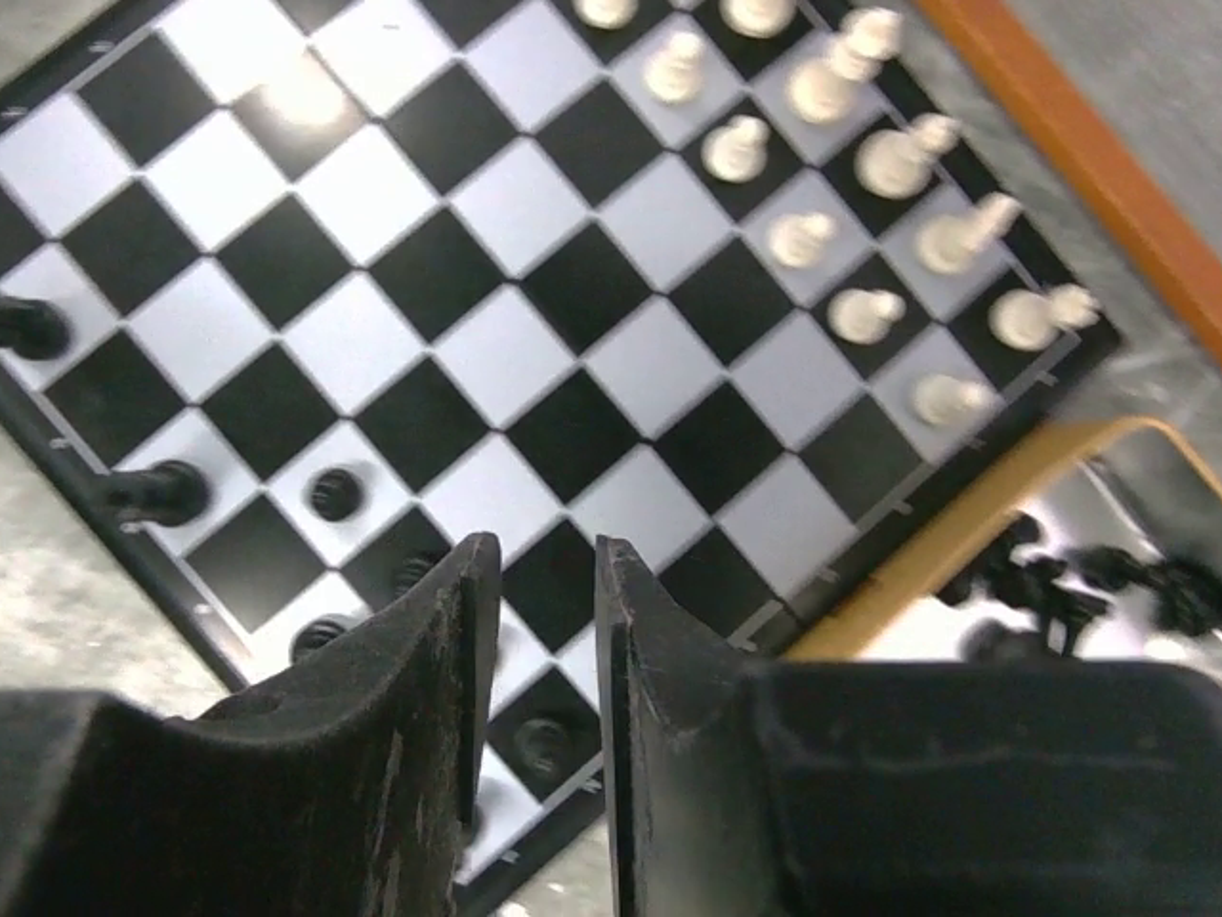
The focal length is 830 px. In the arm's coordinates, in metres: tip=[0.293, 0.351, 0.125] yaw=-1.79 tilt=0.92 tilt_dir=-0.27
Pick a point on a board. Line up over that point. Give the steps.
Board: at (363, 214)
Spot straight below the gripper: (539, 533)
Offset right in the picture ~ -0.054 m
Offset up in the picture ~ 0.094 m
Picture right, in the arm's axes = (cos(yaw), sin(yaw)) = (cos(-1.79), sin(-1.79)) = (-0.217, -0.976)
Picture up, in the arm's axes = (-sin(yaw), cos(yaw)) = (0.976, -0.217)
Move = offset right * picture right + offset up * picture up = -0.054 * (-0.217, -0.976) + 0.094 * (0.976, -0.217) = (0.103, 0.032) m
Target = tip + move = (0.293, 0.351) + (0.103, 0.032) = (0.396, 0.383) m
Distance to move = sqrt(0.103**2 + 0.032**2) = 0.108 m
Lined up before the move (within 0.02 m)? 0.108 >= 0.02, so no
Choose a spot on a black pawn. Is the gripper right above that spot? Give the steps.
Black pawn: at (25, 323)
Spot straight below the gripper: (539, 533)
Offset right in the picture ~ -0.142 m
Offset up in the picture ~ 0.057 m
Picture right, in the arm's axes = (cos(yaw), sin(yaw)) = (cos(-1.79), sin(-1.79)) = (-0.217, -0.976)
Picture up, in the arm's axes = (-sin(yaw), cos(yaw)) = (0.976, -0.217)
Move = offset right * picture right + offset up * picture up = -0.142 * (-0.217, -0.976) + 0.057 * (0.976, -0.217) = (0.086, 0.126) m
Target = tip + move = (0.293, 0.351) + (0.086, 0.126) = (0.379, 0.477) m
Distance to move = sqrt(0.086**2 + 0.126**2) = 0.153 m
Lined up (within 0.02 m)? 0.153 >= 0.02, so no
